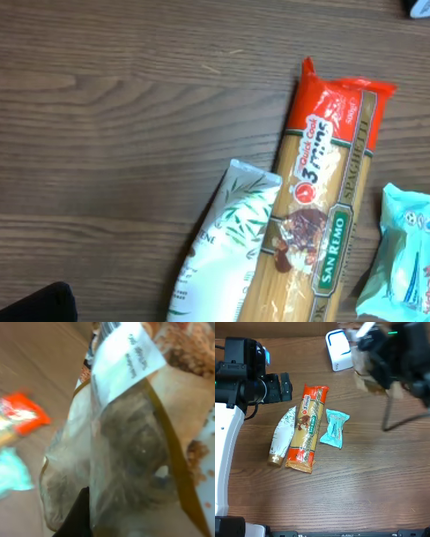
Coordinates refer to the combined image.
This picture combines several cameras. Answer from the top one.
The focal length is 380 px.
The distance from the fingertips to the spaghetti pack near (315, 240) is 22.7 cm.
